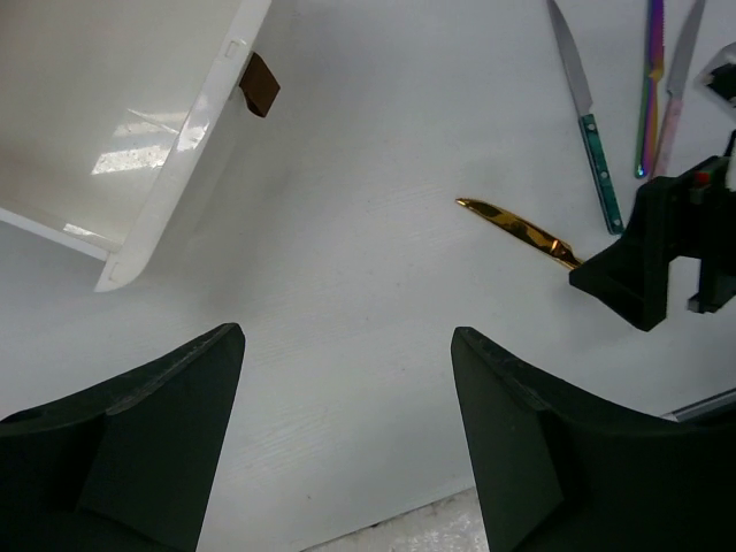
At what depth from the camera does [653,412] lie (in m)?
0.43

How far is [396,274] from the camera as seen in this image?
1.263 feet

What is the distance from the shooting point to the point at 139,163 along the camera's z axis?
0.27 m

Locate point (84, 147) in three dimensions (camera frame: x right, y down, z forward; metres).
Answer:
(-0.165, -0.080, 0.262)

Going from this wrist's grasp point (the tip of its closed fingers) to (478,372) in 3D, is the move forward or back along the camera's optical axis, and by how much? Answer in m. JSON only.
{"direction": "back", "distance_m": 0.032}

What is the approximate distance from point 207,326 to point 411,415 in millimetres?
186

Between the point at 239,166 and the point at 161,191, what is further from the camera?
the point at 239,166

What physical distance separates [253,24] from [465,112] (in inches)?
9.03

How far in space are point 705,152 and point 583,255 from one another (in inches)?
6.79

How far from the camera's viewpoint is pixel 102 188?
0.26 metres

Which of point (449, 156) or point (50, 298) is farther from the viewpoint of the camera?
point (449, 156)

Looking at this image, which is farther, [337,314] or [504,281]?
[504,281]

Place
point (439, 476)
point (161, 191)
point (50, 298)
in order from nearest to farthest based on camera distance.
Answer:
point (161, 191) → point (50, 298) → point (439, 476)

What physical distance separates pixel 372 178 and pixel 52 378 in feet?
0.96

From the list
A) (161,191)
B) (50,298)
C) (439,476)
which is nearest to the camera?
(161,191)

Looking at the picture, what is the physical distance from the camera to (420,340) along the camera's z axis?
388 mm

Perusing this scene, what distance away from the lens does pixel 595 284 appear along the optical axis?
33.1 centimetres

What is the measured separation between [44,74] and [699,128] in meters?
0.55

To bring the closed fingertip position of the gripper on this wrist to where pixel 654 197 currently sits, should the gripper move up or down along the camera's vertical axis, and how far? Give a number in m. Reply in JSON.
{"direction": "up", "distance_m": 0.066}

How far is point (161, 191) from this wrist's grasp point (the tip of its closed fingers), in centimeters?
12.4

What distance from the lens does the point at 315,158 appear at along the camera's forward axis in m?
0.37

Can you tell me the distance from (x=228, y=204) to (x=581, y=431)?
1.109 ft

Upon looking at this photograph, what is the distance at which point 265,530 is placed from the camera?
14.29 inches

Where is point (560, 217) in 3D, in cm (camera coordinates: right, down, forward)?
(18.2, -6.0, 41.3)

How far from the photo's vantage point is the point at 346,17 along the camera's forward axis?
377 mm

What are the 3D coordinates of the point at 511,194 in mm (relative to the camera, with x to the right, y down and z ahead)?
(133, -80, 404)

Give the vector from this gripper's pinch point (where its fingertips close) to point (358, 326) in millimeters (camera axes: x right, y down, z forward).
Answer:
(1, 19, 229)
